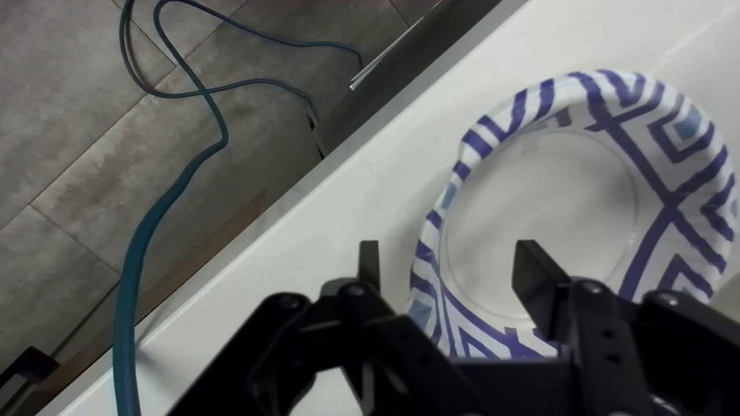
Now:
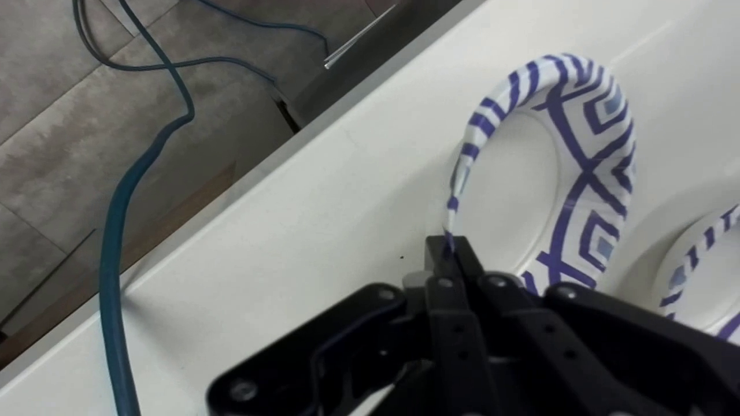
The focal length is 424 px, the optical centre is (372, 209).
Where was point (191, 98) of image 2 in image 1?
[226, 124]
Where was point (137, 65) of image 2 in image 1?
[179, 92]
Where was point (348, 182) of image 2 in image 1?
[372, 219]
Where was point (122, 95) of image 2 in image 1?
[166, 122]
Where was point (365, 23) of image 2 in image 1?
[399, 35]
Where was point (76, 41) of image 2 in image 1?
[123, 74]
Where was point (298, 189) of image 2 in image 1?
[317, 229]
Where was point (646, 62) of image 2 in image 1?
[721, 61]
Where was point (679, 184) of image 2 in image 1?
out of view
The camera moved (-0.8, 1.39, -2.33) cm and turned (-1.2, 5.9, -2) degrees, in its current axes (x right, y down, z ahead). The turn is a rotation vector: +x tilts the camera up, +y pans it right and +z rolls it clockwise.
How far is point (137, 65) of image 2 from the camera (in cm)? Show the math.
Match in image 1: (179, 92)
Lens distortion: small
Corrected for the turn = (179, 92) rotated by (1.2, -5.9, 2) degrees = (127, 68)
Shift in x = 127 - 137 = -10 px
Pixels from centre = 127 - 372 = -245 px
Depth = (focal length * move right - pixels from centre * move ahead) / shift = (424 * (-0.8) - (-245) * (-2.33)) / (-10) = (-339.2 - 570.85) / (-10) = -910.05 / (-10) = 91.0 cm
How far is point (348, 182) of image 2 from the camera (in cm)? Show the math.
Match in image 1: (372, 219)
Lens distortion: small
Corrected for the turn = (372, 219) rotated by (1.2, -5.9, 2) degrees = (328, 209)
Shift in y = 209 - 182 = 27 px
Pixels from centre = 209 - 209 = 0 px
Depth = (focal length * move down - pixels from centre * move ahead) / shift = (424 * 1.39 - 0 * (-2.33)) / 27 = (589.36 - 0) / 27 = 589.36 / 27 = 21.8 cm
